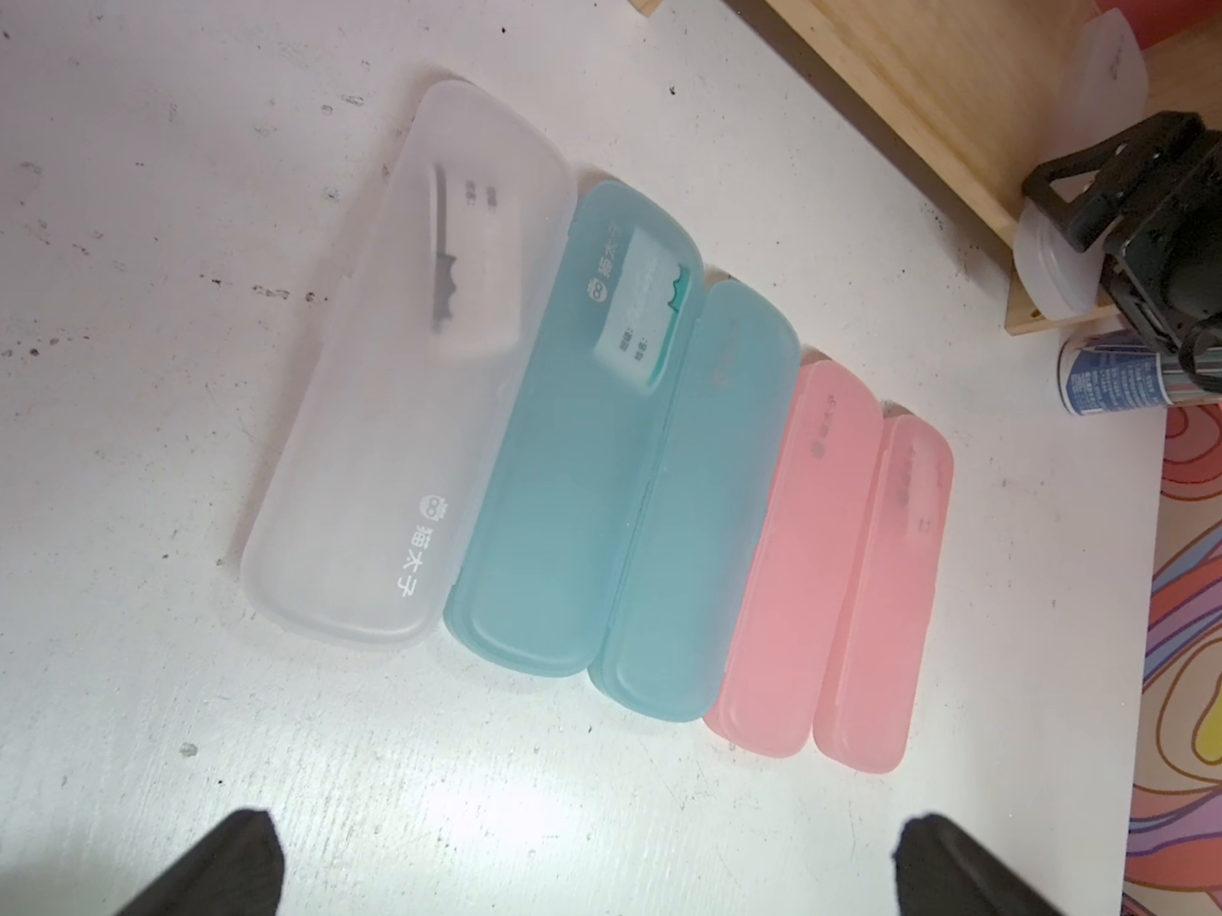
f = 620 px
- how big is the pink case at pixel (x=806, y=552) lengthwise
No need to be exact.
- Somewhere around 220mm.
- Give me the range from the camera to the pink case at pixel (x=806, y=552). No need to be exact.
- About 371mm from the camera.
